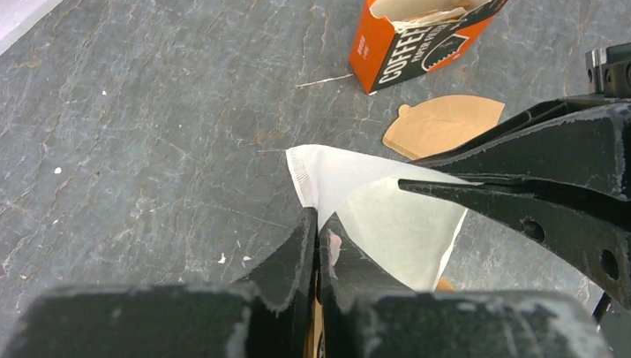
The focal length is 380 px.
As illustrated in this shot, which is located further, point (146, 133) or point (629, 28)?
point (629, 28)

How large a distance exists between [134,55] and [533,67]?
48.3cm

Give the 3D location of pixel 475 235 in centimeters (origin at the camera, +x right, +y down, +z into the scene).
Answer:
(17.6, 6.2, 41.7)

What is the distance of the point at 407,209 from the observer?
0.19 m

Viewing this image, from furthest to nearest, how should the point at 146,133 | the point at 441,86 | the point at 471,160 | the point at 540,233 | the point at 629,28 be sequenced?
1. the point at 629,28
2. the point at 441,86
3. the point at 146,133
4. the point at 471,160
5. the point at 540,233

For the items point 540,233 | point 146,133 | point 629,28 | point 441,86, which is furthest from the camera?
point 629,28

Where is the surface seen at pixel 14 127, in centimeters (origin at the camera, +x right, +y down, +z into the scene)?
(-33.1, -5.6, 42.0)

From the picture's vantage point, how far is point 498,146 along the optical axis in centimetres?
13.4

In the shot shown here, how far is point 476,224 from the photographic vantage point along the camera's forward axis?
1.377 ft

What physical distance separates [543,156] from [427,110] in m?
0.34

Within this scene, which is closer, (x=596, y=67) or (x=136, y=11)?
(x=596, y=67)

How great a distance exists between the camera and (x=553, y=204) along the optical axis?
0.12m

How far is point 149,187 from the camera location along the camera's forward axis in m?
0.41

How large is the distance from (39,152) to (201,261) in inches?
8.48

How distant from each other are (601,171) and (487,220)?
1.159 ft

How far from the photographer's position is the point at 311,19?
46.3 centimetres

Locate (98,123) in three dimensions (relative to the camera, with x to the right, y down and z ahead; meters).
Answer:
(-0.241, -0.062, 0.425)

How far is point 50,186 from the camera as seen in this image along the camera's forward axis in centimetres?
40.9

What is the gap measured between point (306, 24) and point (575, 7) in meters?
0.36

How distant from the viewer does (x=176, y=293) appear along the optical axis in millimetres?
34

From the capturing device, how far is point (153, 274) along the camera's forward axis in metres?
0.40

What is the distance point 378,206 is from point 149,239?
0.30 metres

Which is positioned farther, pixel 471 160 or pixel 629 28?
pixel 629 28
